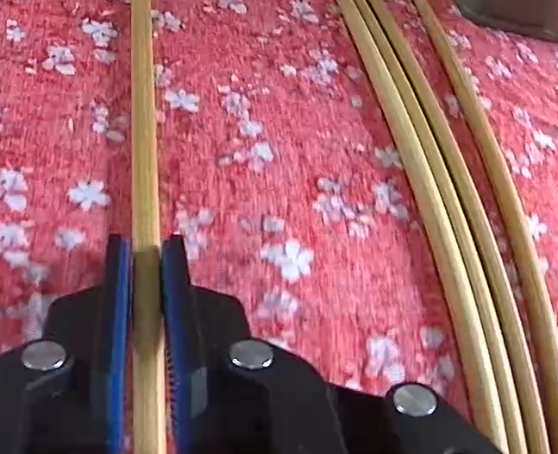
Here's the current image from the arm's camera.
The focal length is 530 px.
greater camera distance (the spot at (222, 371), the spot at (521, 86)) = The spot at (521, 86).
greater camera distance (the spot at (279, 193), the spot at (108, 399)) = The spot at (279, 193).
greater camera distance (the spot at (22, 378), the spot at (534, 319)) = The spot at (534, 319).
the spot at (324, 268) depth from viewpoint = 14.2 cm.
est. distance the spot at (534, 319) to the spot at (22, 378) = 14.2 cm.
